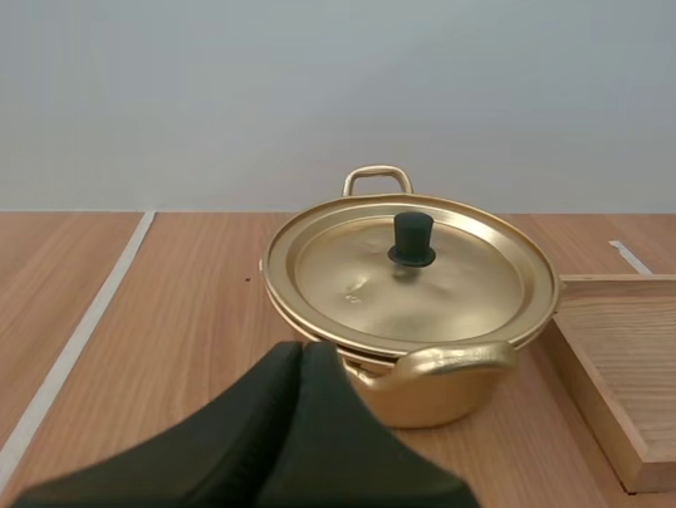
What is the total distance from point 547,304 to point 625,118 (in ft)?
0.99

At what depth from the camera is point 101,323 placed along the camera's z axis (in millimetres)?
347

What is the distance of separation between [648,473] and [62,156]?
0.50 metres

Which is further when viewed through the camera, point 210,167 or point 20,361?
point 210,167

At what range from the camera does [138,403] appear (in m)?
0.29

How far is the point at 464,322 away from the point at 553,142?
0.30m

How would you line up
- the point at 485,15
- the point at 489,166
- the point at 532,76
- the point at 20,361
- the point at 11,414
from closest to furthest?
the point at 11,414, the point at 20,361, the point at 485,15, the point at 532,76, the point at 489,166

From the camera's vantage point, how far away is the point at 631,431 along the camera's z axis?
0.25 meters

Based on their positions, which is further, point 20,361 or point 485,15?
point 485,15

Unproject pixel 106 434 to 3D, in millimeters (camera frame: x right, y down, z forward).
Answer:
(-125, 97, 271)

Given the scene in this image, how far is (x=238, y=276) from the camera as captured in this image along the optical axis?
399 mm

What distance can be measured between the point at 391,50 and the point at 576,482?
34.4cm

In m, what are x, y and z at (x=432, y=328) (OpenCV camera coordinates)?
(0.047, 0.037, 0.241)

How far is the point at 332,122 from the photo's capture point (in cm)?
44.7

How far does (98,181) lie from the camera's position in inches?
18.46

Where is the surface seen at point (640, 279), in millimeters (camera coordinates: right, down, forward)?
(230, 20, 364)

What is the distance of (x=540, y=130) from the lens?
45.7 cm

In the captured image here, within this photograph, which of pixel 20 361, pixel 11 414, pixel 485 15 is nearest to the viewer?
pixel 11 414

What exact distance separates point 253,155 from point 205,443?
413 mm

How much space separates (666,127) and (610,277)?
0.20 m

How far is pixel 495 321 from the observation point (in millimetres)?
248

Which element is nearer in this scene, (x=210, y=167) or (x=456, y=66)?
(x=456, y=66)

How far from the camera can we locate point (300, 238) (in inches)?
12.35
